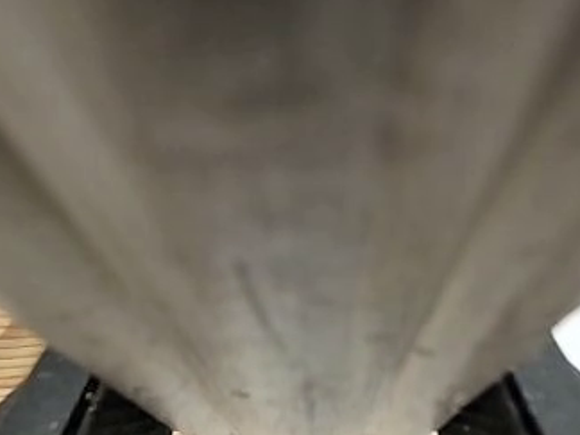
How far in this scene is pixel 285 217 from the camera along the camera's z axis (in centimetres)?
4.6

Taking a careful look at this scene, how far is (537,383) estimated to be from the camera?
0.063 m

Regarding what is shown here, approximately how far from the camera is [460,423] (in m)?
0.073

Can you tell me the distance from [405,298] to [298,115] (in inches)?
0.95

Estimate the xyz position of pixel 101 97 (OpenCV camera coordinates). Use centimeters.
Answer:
(-1.3, -0.8, 3.9)

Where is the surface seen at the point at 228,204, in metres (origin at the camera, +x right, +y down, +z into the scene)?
(-0.005, -0.001, 0.045)

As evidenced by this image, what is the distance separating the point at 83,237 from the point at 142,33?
20 mm

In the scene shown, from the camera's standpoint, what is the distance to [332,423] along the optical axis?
0.245 ft

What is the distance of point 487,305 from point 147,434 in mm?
50

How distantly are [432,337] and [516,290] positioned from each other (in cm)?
1.1

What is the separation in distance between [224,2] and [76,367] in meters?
0.051

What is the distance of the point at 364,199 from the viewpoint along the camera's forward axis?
0.045 meters

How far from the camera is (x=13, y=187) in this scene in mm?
44

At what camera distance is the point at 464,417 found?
0.073 metres

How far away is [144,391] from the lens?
0.070 m

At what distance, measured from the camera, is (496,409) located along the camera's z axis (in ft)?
0.211

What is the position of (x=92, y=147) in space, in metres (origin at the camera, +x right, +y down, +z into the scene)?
(-0.015, -0.005, 0.042)
